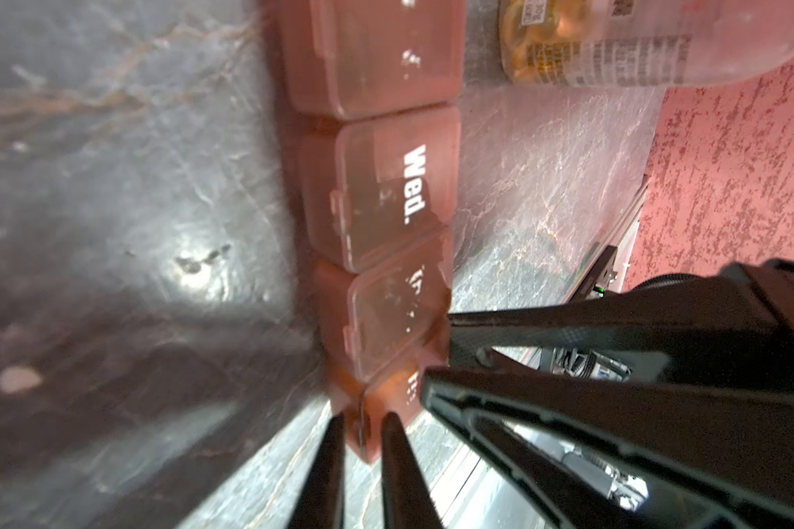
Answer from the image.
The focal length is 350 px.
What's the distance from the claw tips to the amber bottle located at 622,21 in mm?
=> 135
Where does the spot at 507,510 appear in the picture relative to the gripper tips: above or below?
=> below
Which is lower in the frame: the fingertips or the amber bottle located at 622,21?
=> the fingertips
